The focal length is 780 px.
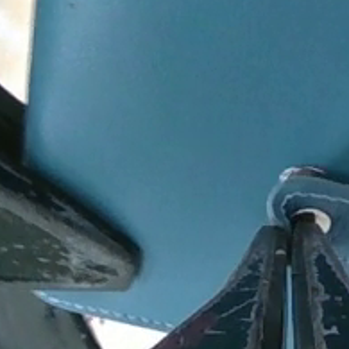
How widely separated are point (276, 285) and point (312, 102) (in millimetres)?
35

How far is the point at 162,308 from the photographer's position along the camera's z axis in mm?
171

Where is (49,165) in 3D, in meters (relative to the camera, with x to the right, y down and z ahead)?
(-0.022, -0.002, 0.150)

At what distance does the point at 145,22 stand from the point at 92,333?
17.6cm

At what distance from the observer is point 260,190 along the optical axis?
144mm

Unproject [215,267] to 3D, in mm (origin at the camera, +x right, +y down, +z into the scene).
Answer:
(9, 19, 160)

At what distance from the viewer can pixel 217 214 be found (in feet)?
0.49

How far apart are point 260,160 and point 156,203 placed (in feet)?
0.07

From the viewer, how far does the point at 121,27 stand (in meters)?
0.13

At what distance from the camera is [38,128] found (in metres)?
0.14

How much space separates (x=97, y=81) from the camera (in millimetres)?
134

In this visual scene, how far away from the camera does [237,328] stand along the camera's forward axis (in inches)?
3.67

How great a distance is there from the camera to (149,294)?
0.552ft

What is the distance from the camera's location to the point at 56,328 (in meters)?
0.29

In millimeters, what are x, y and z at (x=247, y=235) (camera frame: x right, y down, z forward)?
(15, 12, 152)
